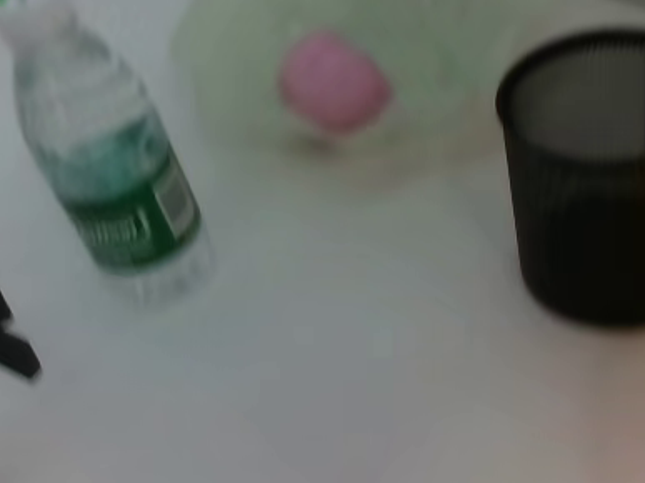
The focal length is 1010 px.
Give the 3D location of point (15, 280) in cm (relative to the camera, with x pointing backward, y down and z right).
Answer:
(-53.5, 2.1, -16.4)

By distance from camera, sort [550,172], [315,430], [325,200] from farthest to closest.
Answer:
[325,200] → [315,430] → [550,172]

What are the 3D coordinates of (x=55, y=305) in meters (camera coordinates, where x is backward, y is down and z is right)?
(-0.515, 0.033, -0.137)

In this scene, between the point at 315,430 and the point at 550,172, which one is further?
the point at 315,430

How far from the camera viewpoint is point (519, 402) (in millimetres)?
417

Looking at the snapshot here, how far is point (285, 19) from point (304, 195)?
0.453ft

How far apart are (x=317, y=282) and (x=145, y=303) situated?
0.088 meters

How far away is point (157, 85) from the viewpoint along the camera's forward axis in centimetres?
64.1

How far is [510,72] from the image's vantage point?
0.406m

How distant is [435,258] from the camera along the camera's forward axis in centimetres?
48.2

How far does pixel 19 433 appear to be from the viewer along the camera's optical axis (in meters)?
0.461

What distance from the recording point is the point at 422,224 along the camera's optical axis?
0.501 meters

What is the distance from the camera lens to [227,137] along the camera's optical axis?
1.921ft

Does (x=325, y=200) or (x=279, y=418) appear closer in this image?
(x=279, y=418)

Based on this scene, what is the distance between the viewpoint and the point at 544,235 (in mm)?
411

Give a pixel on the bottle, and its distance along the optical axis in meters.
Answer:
(102, 150), 0.430 meters

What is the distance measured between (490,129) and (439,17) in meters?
0.102

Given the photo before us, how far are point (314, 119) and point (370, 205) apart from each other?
0.053 metres
